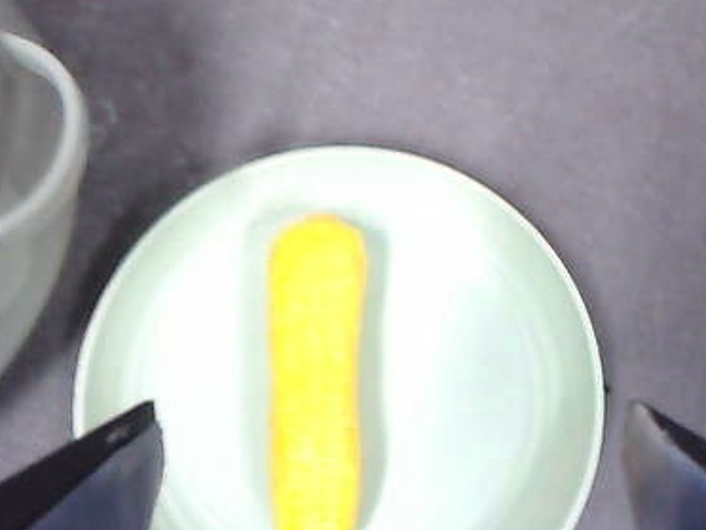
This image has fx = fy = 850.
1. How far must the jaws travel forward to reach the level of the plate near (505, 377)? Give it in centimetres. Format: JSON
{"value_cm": 19.4}
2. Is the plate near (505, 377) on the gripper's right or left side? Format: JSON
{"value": "right"}
